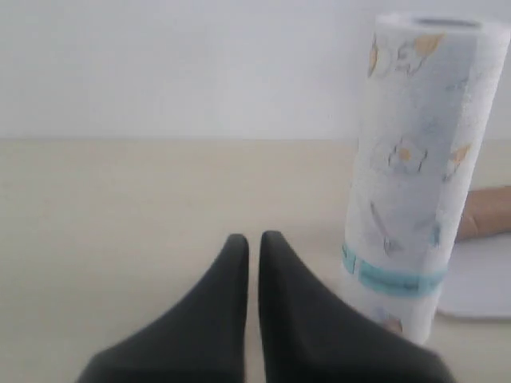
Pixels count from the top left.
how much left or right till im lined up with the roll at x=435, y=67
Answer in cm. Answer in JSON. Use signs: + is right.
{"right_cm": 10.3}
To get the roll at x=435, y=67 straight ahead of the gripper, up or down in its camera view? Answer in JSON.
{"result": "up"}
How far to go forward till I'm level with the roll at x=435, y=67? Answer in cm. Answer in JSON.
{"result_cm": 13.4}
